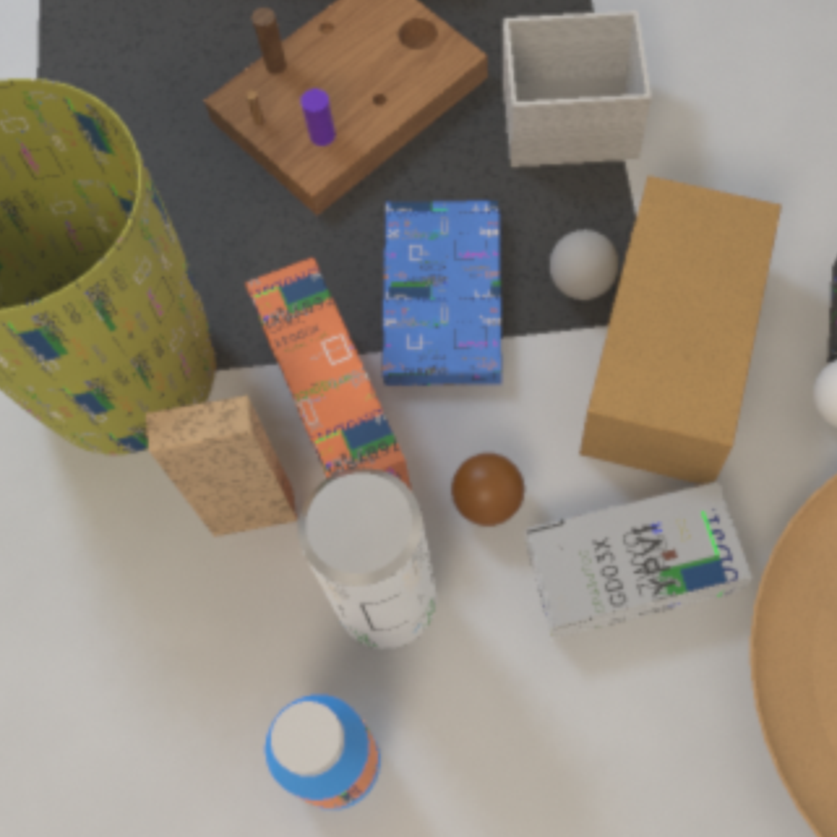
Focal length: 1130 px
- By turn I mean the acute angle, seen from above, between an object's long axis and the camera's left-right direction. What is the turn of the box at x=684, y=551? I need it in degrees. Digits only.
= 13
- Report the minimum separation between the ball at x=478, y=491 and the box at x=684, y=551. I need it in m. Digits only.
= 0.011
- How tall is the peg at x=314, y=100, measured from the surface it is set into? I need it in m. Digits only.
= 0.032
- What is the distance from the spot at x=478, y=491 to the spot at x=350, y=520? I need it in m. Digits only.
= 0.120
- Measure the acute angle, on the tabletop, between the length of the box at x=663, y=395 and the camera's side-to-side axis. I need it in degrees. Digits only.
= 74
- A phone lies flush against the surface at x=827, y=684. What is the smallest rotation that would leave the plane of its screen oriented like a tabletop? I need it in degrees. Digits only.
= 0
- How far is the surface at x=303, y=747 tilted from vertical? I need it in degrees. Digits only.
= 90
